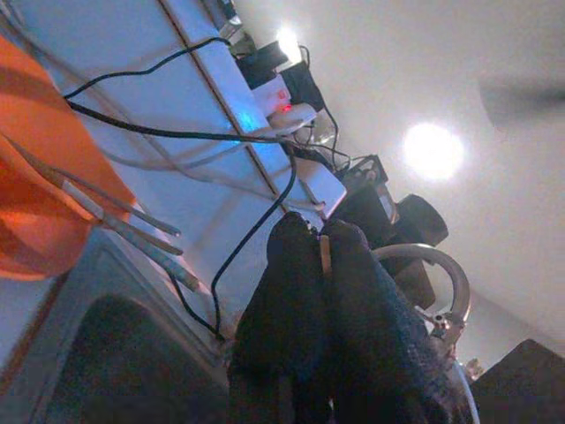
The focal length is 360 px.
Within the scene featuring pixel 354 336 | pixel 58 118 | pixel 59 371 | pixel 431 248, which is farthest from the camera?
pixel 431 248

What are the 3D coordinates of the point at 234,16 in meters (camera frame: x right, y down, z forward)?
(-0.056, -0.215, 0.383)

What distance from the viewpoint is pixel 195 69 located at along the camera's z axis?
43.5 cm

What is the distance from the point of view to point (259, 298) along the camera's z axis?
0.069m

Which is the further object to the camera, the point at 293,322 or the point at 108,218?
the point at 108,218

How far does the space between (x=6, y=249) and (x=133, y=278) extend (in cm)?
18.7

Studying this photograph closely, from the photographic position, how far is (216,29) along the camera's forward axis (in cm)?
40.9

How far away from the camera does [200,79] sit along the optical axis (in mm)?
440

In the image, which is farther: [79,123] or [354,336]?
[79,123]

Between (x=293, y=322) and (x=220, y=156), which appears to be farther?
(x=220, y=156)

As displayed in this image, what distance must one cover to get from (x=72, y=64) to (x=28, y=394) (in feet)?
1.102

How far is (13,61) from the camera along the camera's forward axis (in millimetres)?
294

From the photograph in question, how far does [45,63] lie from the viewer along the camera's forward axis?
371 mm

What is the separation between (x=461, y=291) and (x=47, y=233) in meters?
0.414

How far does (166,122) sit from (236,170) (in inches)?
4.36

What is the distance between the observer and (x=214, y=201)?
0.496 metres

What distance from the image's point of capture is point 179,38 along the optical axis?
0.419m

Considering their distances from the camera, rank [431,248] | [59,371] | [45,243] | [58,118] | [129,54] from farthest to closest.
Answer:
[431,248]
[129,54]
[58,118]
[45,243]
[59,371]

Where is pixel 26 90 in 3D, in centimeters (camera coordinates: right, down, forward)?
(-22.5, -10.7, 30.5)

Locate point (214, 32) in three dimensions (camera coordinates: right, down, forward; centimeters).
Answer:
(-8.2, -21.1, 41.0)

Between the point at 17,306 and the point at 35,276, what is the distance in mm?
20

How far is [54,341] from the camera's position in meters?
0.228

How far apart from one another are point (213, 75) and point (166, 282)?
0.919 feet
